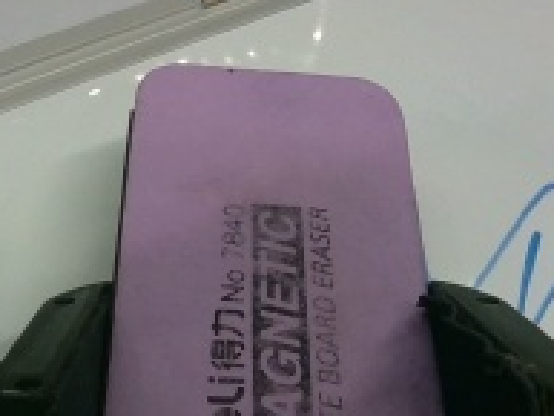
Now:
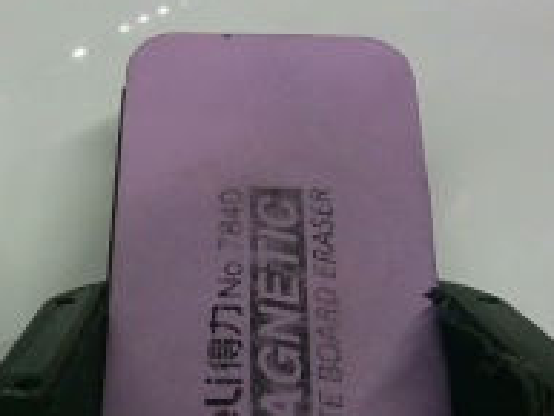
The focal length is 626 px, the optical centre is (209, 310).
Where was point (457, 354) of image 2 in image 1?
on the gripper
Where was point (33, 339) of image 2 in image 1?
on the gripper
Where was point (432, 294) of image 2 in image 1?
on the gripper
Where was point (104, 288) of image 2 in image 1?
on the gripper
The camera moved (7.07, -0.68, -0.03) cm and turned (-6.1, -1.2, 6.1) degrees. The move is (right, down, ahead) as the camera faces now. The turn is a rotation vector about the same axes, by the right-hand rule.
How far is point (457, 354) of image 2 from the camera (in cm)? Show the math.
Same point in image 1: it moves with the camera, so can't triangulate
Depth ≈ 8.2 cm
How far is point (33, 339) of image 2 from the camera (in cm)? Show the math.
Same point in image 1: it moves with the camera, so can't triangulate
Depth ≈ 7.8 cm
